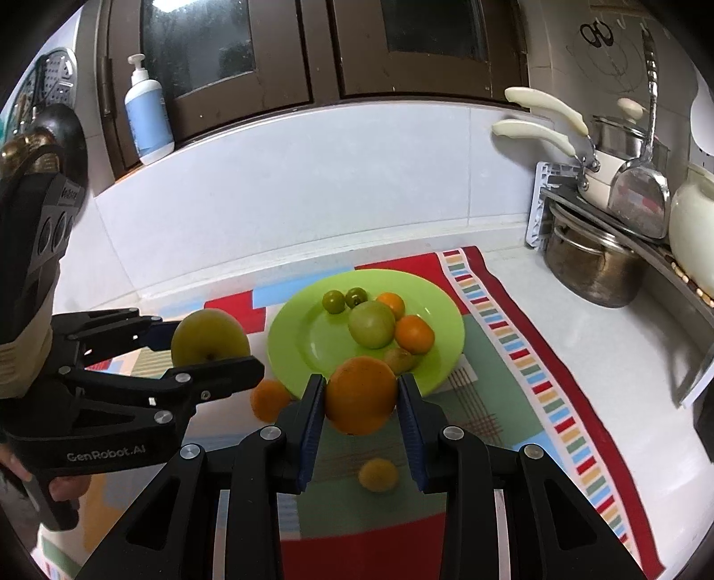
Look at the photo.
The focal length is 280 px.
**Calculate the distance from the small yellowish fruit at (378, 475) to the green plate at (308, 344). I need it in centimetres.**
17.5 centimetres

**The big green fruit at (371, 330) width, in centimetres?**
4.8 centimetres

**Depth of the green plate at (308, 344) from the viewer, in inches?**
12.2 inches

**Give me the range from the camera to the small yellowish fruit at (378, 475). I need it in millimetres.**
175 millimetres

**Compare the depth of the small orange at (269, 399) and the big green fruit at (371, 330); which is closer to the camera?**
the small orange

